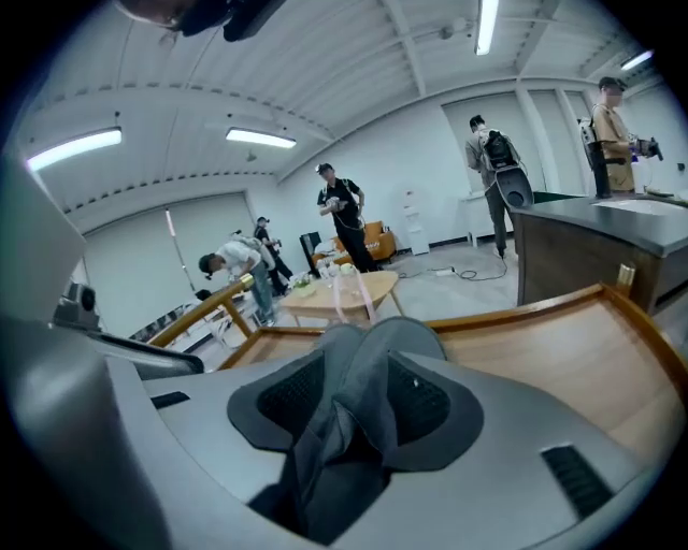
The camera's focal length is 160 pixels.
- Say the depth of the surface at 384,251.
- 281.7 centimeters
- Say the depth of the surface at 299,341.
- 28.1 centimeters
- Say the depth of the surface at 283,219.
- 385.2 centimeters
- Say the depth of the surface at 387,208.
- 297.0 centimeters
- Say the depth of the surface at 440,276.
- 173.6 centimeters
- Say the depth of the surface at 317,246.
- 371.3 centimeters
